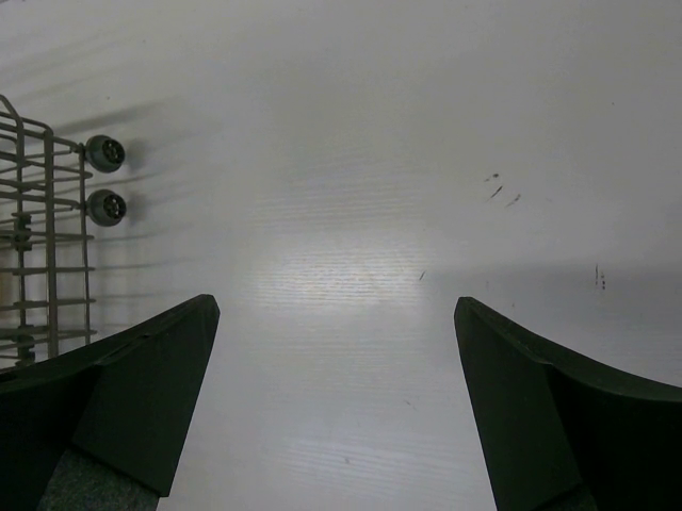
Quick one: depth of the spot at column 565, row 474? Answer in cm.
Depth: 7.4 centimetres.
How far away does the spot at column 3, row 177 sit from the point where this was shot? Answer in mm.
About 493 millimetres from the camera.
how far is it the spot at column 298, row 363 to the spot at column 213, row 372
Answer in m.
Estimated: 0.089 metres.
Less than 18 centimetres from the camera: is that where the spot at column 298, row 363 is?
No.
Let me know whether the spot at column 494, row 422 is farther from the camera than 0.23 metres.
No.
